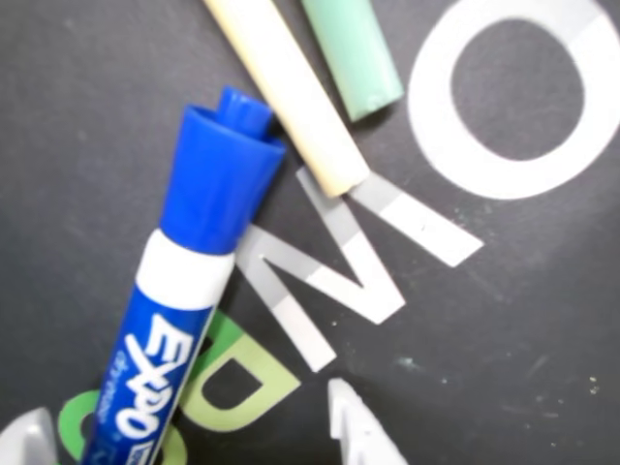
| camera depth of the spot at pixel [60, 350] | 90 mm |
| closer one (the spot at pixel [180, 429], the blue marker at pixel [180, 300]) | the blue marker at pixel [180, 300] |
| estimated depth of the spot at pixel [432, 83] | 64 mm |
